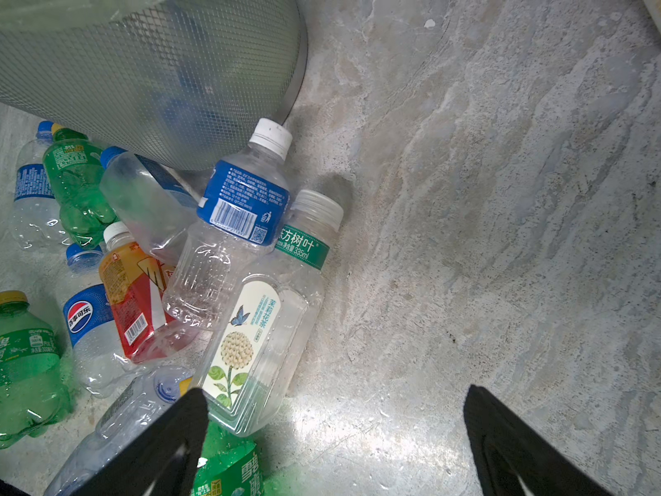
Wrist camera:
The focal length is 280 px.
Forward distance along the gripper's pointing direction, fingertips to the yellow cap near 5,296?
A: 38.8 centimetres
B: 17.7 centimetres
C: 85.0 centimetres
D: 8.1 centimetres
B
Forward distance along the gripper's pointing direction, fingertips to the green-labelled bottle near 16,350?
A: 7.7 centimetres
B: 14.2 centimetres
B
In which direction and by how much should the end effector translate sideways to align with the yellow cap near 5,296?
A: left: 33.7 centimetres
B: right: 33.7 centimetres
A
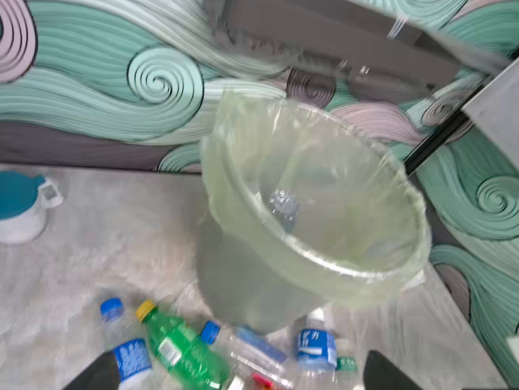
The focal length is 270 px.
Forward distance along the gripper's pointing direction, fingertips to the green bottle?
A: 33.8 centimetres
B: 17.5 centimetres
B
Forward distance along the gripper's pointing direction, fingertips to the blue cap near 208,334?
A: 22.3 centimetres
B: 11.8 centimetres
C: 42.1 centimetres
A
In which direction and by how much should the end effector translate sideways to align with the green bottle?
A: right: 5.7 centimetres
B: left: 5.7 centimetres
B
